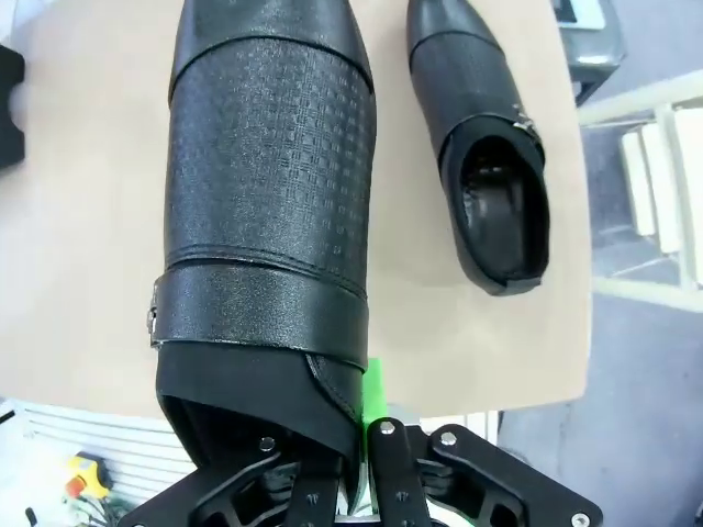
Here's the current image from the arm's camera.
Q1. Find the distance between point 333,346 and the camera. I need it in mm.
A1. 101 mm

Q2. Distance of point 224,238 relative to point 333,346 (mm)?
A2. 39 mm

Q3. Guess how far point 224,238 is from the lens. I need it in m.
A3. 0.096 m

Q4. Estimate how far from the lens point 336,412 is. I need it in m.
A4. 0.099 m

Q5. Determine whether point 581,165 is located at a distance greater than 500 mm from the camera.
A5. No

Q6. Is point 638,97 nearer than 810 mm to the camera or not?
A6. Yes

